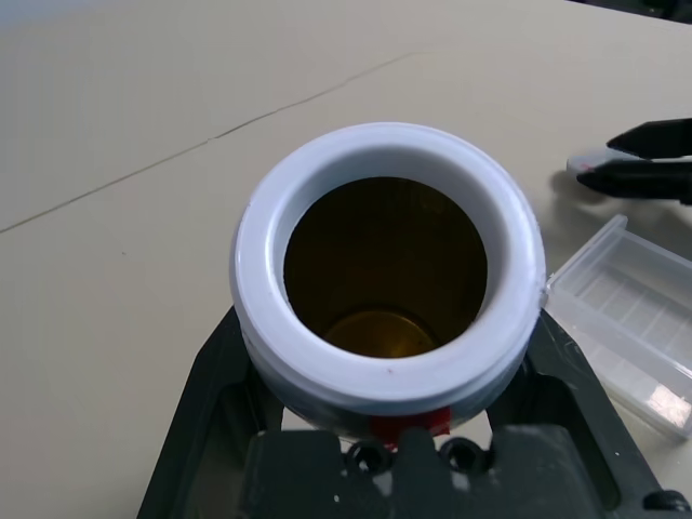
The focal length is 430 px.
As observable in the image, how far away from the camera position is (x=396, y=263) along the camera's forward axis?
0.359 feet

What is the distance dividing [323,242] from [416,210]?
23 millimetres

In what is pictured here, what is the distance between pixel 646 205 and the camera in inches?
14.38

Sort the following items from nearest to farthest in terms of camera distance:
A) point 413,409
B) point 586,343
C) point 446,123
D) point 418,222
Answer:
point 413,409 < point 418,222 < point 586,343 < point 446,123

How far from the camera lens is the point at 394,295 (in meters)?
0.119

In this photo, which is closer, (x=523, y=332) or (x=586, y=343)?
(x=523, y=332)

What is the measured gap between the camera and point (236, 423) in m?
0.084

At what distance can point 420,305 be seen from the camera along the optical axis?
117mm

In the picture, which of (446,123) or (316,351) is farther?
(446,123)

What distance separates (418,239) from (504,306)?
0.034 metres

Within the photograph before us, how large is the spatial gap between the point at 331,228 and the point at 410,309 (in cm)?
3.7

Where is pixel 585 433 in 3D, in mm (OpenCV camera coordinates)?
(39, 29, 70)

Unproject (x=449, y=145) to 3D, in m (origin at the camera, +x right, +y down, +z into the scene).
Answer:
(0.020, -0.023, 0.086)

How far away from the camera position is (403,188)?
0.305ft

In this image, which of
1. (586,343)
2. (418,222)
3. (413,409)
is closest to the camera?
(413,409)

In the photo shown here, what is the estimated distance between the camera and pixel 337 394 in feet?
0.214

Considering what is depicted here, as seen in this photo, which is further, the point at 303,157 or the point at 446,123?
the point at 446,123

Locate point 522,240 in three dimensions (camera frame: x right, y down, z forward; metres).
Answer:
(0.031, -0.004, 0.076)

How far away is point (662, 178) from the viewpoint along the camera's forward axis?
316 mm

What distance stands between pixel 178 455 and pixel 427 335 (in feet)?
0.237

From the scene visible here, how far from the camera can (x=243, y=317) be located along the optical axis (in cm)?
7.1
